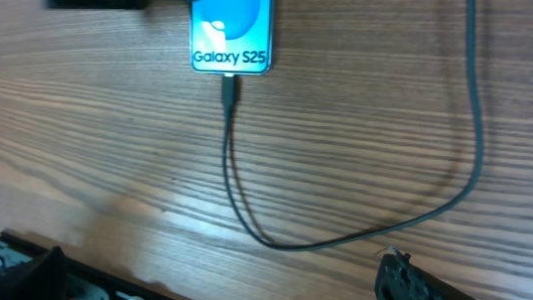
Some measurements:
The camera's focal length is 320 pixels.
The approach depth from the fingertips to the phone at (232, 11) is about twenty centimetres.
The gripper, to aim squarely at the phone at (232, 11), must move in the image up.
